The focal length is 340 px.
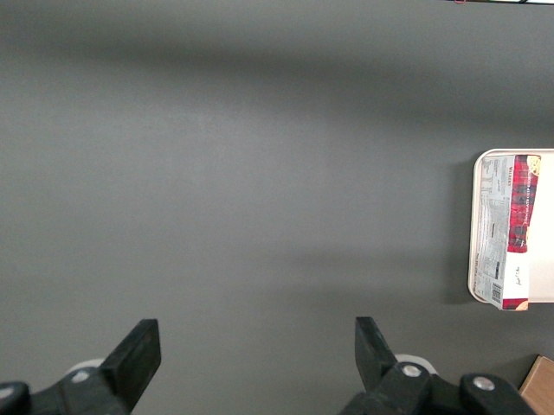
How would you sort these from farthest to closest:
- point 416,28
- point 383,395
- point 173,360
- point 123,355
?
point 173,360 > point 416,28 > point 123,355 > point 383,395

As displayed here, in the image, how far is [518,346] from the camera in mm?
605

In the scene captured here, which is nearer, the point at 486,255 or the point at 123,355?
the point at 123,355

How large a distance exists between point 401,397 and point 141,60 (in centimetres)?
59.8

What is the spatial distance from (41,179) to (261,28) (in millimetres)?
442

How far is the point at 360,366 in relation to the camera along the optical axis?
0.422 ft

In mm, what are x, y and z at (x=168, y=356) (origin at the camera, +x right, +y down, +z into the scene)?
(-204, 267, 615)

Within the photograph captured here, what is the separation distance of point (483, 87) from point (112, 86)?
61.0 cm

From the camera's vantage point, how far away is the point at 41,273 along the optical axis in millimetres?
573

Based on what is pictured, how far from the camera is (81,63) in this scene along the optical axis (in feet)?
1.762

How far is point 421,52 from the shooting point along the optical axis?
545 mm

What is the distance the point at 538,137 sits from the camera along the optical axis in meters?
0.569

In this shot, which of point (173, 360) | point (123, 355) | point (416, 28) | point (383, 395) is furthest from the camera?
point (173, 360)

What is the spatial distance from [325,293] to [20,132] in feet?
1.888

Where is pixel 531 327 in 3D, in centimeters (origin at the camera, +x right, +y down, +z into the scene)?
(45.4, 20.8, 60.2)

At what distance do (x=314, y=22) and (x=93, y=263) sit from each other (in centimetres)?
54.5

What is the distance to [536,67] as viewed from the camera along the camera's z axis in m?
0.554

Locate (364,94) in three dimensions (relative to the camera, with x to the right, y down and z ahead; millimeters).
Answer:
(141, -194, 552)

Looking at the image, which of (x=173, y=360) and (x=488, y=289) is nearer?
(x=488, y=289)

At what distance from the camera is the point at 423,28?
541mm

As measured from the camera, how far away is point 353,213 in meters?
0.573

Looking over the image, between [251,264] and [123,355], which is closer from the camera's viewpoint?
[123,355]

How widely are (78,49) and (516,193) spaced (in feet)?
2.324
